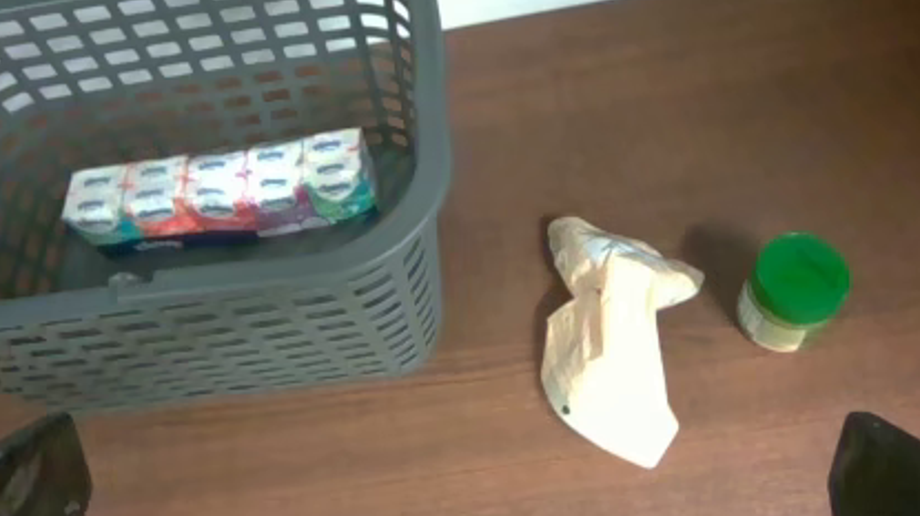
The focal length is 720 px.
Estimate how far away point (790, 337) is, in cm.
55.1
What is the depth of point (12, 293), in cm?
61.1
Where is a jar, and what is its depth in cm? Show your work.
Position in the image: (799, 282)
Edges: (767, 346), (821, 239)
Size in pixels = sqrt((821 - 767)^2 + (346 - 239)^2) = 120 px
Actual size ≈ 9.4 cm
Distance = focal length * actual size / size in pixels = 720 * 9.4 / 120 = 56.4 cm
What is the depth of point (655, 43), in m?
0.784
